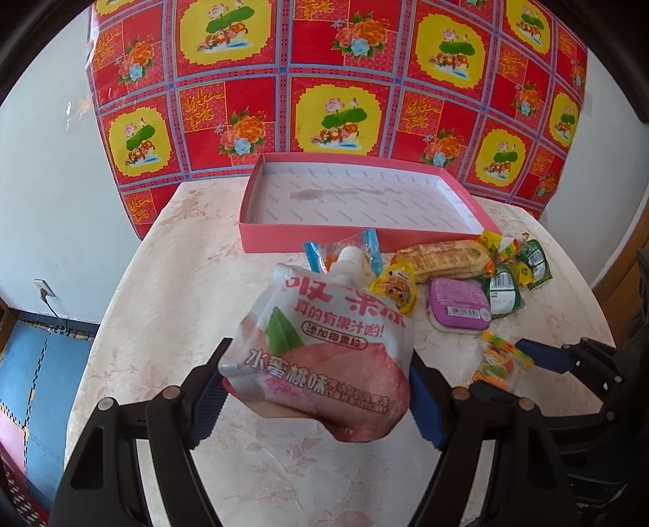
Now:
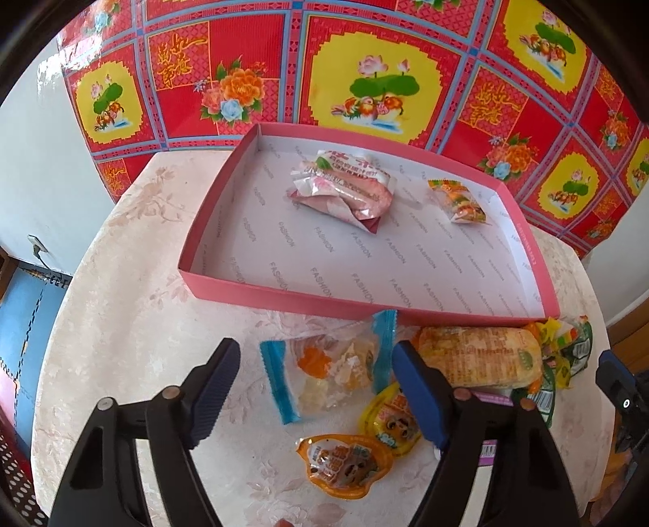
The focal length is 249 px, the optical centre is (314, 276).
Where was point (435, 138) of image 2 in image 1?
[384, 147]
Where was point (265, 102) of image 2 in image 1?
[266, 139]
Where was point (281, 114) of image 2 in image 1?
[277, 146]
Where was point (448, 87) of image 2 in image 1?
[385, 110]
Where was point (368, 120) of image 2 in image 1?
[337, 143]
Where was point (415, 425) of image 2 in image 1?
[407, 291]
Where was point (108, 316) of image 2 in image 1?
[173, 274]
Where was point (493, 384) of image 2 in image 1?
[452, 267]
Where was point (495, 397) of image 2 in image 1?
[462, 281]
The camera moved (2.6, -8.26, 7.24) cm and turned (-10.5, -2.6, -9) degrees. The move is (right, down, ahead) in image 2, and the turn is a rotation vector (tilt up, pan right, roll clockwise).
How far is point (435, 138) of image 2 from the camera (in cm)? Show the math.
Match in image 1: (384, 147)
Lens distortion: too large to triangulate
Estimated depth: about 19.5 cm
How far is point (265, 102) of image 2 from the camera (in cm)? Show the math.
Match in image 1: (266, 139)
Lens distortion: too large to triangulate
Estimated depth: about 18.4 cm
